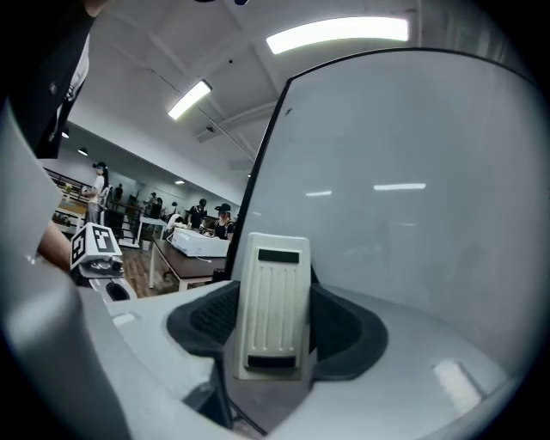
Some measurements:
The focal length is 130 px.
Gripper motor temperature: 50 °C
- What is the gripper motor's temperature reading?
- 50 °C
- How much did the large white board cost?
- Can't tell from the photo.
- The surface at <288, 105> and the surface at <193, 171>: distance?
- about 459.8 cm
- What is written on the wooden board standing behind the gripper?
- The board is white and glossy, not wooden.
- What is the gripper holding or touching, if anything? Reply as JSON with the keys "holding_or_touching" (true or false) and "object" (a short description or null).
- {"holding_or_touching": true, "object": "cream ribbed block, possibly a whiteboard eraser"}
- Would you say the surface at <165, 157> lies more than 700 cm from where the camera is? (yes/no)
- no
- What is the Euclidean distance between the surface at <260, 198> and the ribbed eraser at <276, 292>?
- about 17.0 cm
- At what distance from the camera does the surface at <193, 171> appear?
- about 372.3 cm
